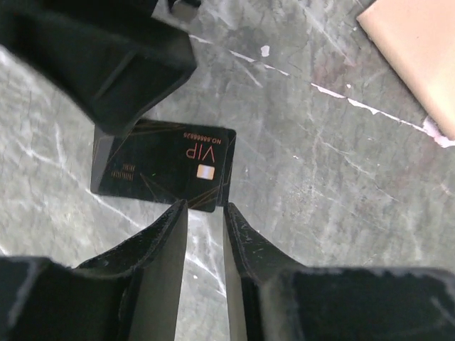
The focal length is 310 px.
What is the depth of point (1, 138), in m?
0.20
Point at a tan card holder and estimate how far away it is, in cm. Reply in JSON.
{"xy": [447, 40], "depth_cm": 18.6}
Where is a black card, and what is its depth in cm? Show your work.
Position in the image: (161, 166)
Opposite edges: (93, 156), (224, 170)
Span in the image = √((224 - 93)² + (170 - 156)²) = 132 px
Actual span ≈ 8.9 cm
Distance = focal length × actual span / span in the image = 310 × 8.9 / 132 = 20.9 cm
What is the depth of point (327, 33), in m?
0.20
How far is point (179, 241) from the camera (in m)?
0.12
